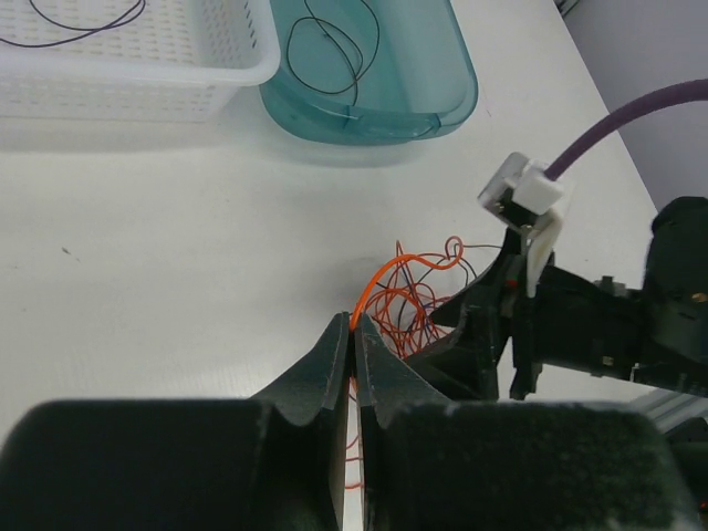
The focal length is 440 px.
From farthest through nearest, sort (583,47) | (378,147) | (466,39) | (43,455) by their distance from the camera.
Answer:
(583,47) > (466,39) > (378,147) > (43,455)

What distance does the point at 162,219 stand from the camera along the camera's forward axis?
0.369m

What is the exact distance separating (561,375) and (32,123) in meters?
0.572

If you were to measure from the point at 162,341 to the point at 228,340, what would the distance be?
0.166 ft

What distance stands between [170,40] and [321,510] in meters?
0.484

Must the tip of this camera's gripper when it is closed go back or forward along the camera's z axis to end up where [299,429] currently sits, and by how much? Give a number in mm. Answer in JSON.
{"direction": "back", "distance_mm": 109}

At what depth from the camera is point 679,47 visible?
69.4 cm

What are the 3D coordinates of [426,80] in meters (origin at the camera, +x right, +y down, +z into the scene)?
(0.085, -0.234, 0.526)

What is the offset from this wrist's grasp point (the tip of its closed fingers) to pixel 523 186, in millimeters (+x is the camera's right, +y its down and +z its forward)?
(91, -63, 81)

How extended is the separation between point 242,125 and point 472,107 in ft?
0.792

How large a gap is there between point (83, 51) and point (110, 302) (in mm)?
234

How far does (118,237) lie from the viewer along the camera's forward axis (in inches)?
13.77

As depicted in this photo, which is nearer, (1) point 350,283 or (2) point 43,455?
(2) point 43,455

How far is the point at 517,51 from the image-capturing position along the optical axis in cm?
68.6

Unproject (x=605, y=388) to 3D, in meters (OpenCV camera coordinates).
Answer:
(0.298, 0.139, 0.514)

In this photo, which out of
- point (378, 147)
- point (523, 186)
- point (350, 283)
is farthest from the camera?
point (378, 147)

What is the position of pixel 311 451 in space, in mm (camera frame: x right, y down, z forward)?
(-5, 19, 45)

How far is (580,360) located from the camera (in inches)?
10.16

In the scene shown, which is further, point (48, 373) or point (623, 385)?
point (623, 385)

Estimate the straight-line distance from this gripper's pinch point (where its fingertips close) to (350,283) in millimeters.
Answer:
272

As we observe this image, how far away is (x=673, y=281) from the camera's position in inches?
7.48

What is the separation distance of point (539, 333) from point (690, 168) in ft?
2.127

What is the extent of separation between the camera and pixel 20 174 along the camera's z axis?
0.336 m

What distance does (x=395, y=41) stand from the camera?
0.561 m

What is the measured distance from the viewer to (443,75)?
50.5 cm

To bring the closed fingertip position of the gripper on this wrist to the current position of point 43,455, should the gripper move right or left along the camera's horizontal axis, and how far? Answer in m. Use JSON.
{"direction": "left", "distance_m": 0.021}

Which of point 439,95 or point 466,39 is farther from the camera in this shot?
point 466,39
